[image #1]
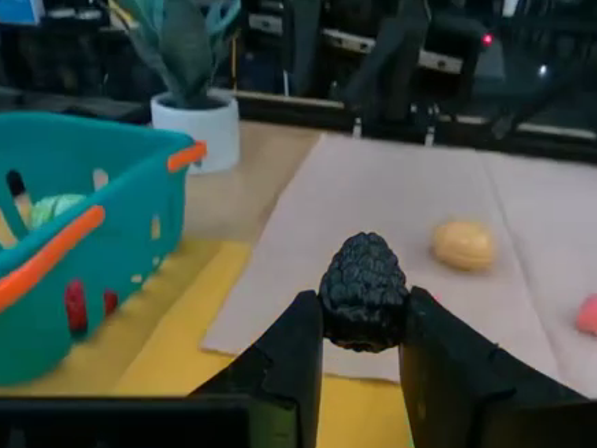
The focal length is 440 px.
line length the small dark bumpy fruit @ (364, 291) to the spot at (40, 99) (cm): 401
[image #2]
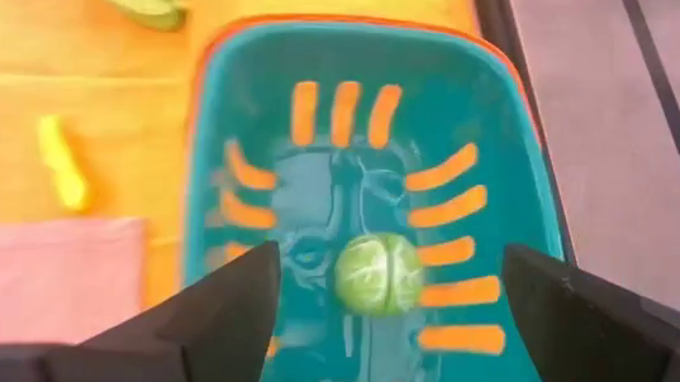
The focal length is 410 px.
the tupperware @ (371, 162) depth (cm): 28
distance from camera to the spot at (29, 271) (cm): 23
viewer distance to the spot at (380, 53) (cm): 22
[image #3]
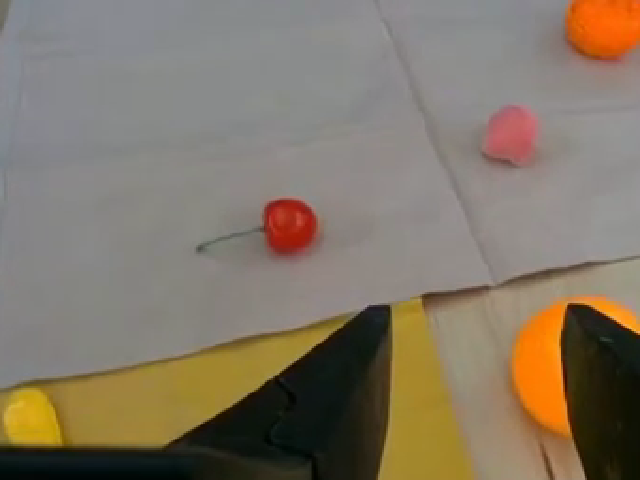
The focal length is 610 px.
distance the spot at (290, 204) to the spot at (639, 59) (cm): 27
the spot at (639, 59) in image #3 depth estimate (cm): 38
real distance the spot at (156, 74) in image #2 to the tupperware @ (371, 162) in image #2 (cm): 16
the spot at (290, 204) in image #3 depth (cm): 28
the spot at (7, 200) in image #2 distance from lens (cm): 24
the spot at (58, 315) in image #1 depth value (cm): 24
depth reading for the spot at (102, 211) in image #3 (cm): 31
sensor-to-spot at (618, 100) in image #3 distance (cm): 35
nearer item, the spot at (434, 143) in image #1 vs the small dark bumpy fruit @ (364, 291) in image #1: small dark bumpy fruit @ (364, 291) in image #1
